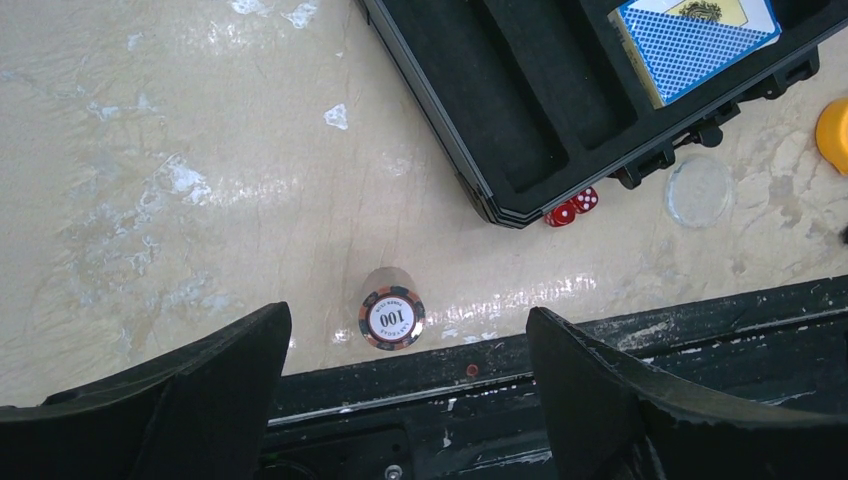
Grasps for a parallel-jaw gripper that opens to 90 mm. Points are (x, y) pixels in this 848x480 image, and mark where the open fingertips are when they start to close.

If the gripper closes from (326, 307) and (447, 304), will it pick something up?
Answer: Yes

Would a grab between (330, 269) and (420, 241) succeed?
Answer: No

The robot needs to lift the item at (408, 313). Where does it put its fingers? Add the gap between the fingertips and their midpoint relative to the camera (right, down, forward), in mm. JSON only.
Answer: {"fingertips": [[344, 317], [433, 292]], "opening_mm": 61, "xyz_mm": [-27, 42, 286]}

